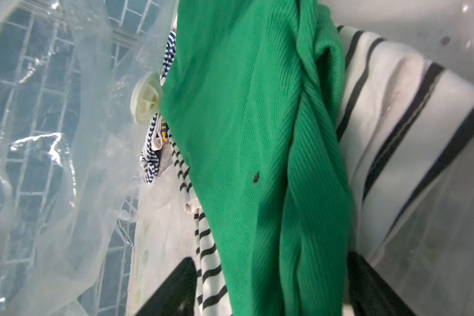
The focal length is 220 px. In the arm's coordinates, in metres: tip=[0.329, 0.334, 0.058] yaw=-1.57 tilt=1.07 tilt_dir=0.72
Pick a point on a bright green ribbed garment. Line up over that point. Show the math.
Bright green ribbed garment: pixel (253, 87)
Going straight down, the gripper lands at: (270, 262)
Error right in the image ≈ -0.017 m
Error up in the image ≈ 0.086 m
Image right, in the arm's axes = (cos(yaw), sin(yaw)) = (cos(-1.57), sin(-1.57)) = (0.001, -1.000)
Image up, in the arm's axes = (-sin(yaw), cos(yaw)) = (1.000, 0.001)
Move = error right × image right + error up × image up = -0.017 × (0.001, -1.000) + 0.086 × (1.000, 0.001) = (0.086, 0.017) m
New position = tip + move = (0.329, 0.334) + (0.086, 0.017) = (0.415, 0.351) m
Distance to move = √(0.086² + 0.017²) = 0.088 m
Lined up before the move (within 0.02 m)? 0.088 ≥ 0.02, so no
